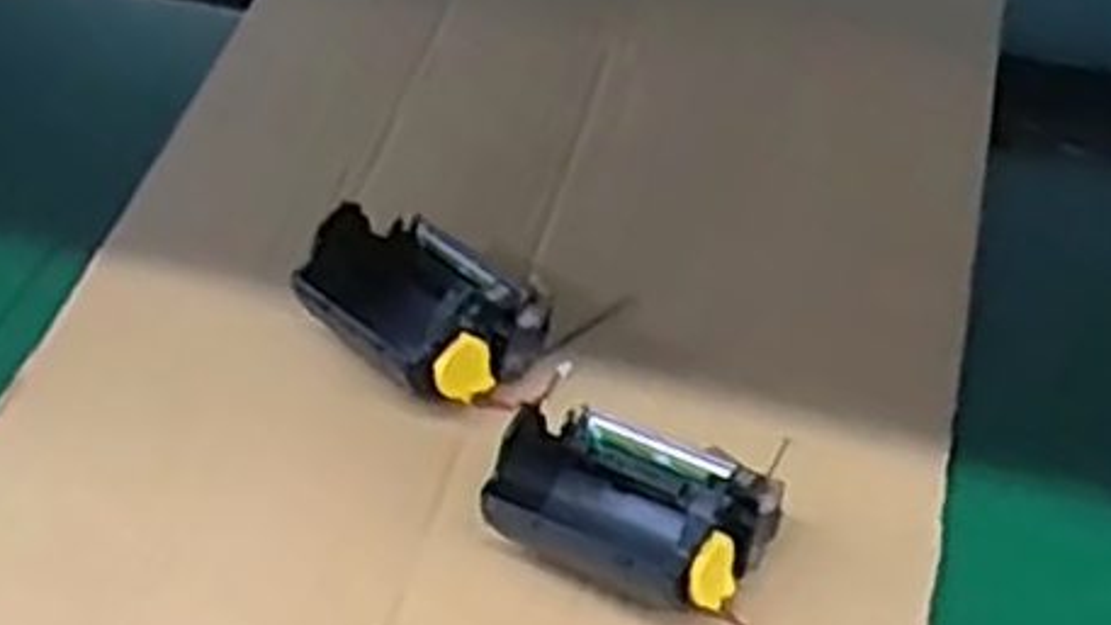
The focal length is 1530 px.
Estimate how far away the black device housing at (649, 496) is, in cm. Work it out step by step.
Endpoints: (497, 452), (764, 558)
Actual span ≈ 8.1 cm
Span in the image = √((764 - 497)² + (558 - 452)²) = 287 px
Depth = focal length · actual span / span in the image = 1530 · 8.1 / 287 = 43.2 cm
